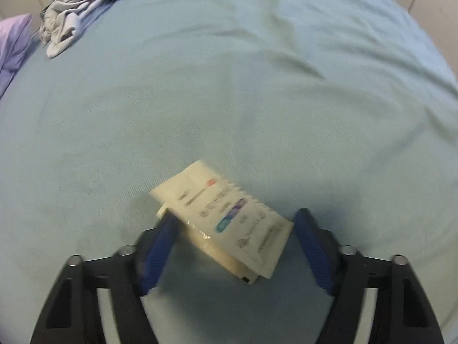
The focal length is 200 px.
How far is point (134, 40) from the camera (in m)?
0.20
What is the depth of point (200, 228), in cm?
10.0
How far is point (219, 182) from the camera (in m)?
0.12
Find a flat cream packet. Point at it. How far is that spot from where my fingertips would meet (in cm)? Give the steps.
Where the fingertips would meet: at (237, 217), depth ≈ 12.9 cm
Flat cream packet: at (224, 211), depth ≈ 10.9 cm
Ahead = object depth - fingertip depth = 10.9 - 12.9 = -2.0 cm
Right of the fingertips ≈ -0.8 cm
Down from the fingertips ≈ -0.9 cm
Distance = √(ahead² + right² + down²) = √((-2.0)² + (-0.8)² + (-0.9)²) = 2.3 cm
